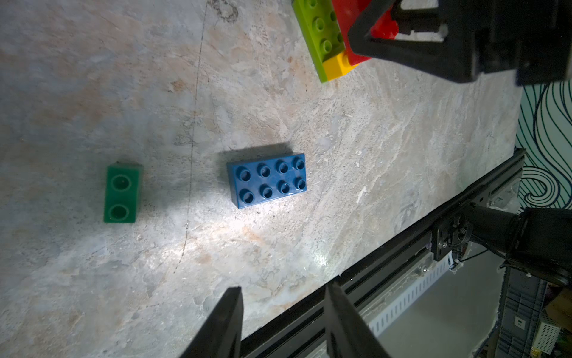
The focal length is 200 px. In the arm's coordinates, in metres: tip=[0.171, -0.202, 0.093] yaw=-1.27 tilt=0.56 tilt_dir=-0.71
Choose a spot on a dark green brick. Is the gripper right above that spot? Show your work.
Dark green brick: pixel (120, 193)
Going straight down, the gripper lands at: (234, 228)
Offset right in the image ≈ -0.069 m
Offset up in the image ≈ 0.039 m
Image right, in the arm's axes = (cos(yaw), sin(yaw)) = (cos(-1.27), sin(-1.27)) = (0.296, -0.955)
Image up, in the arm's axes = (-sin(yaw), cos(yaw)) = (0.955, 0.296)
Move = offset right · image right + offset up · image up = -0.069 · (0.296, -0.955) + 0.039 · (0.955, 0.296) = (0.017, 0.077) m
Goal = tip + move = (0.171, -0.202) + (0.017, 0.077) = (0.188, -0.125) m
Length of the move = √(0.017² + 0.077²) = 0.079 m
Lined up (within 0.02 m)? 0.079 ≥ 0.02, so no
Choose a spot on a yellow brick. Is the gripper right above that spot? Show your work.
Yellow brick: pixel (336, 67)
Going straight down, the gripper lands at: (234, 228)
Offset right in the image ≈ 0.082 m
Offset up in the image ≈ 0.124 m
Image right, in the arm's axes = (cos(yaw), sin(yaw)) = (cos(-1.27), sin(-1.27)) = (0.296, -0.955)
Image up, in the arm's axes = (-sin(yaw), cos(yaw)) = (0.955, 0.296)
Move = offset right · image right + offset up · image up = 0.082 · (0.296, -0.955) + 0.124 · (0.955, 0.296) = (0.143, -0.042) m
Goal = tip + move = (0.171, -0.202) + (0.143, -0.042) = (0.314, -0.244) m
Length of the move = √(0.143² + (-0.042)²) = 0.149 m
Lined up (within 0.02 m)? 0.149 ≥ 0.02, so no
